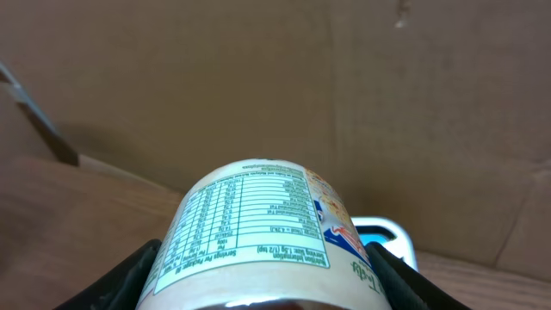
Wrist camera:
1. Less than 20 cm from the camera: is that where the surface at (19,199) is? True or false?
False.
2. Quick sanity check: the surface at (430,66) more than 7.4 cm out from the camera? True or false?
True.
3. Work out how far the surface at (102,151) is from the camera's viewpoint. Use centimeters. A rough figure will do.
51 cm.
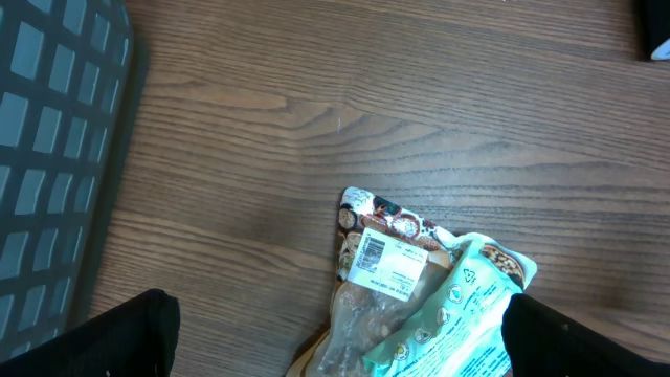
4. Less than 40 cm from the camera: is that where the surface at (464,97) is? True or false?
True.
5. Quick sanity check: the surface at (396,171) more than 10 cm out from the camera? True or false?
True.
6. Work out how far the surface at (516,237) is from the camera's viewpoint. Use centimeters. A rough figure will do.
27 cm.
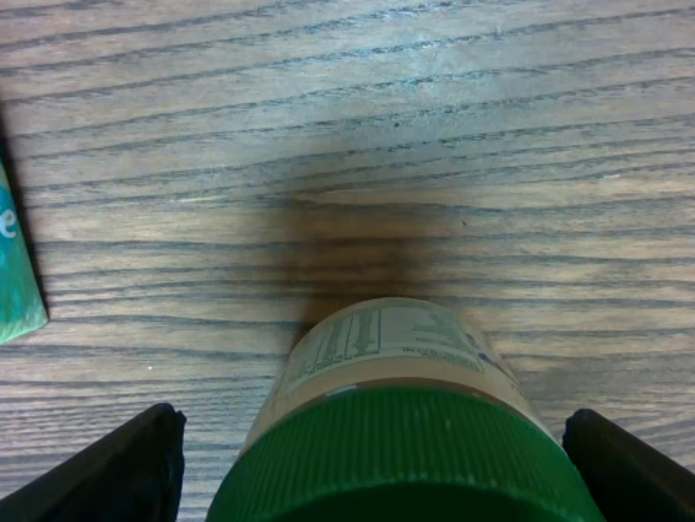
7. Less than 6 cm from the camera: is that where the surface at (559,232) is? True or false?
False.
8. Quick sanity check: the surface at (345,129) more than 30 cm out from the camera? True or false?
False.
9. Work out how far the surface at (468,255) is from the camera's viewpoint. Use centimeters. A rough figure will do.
13 cm.
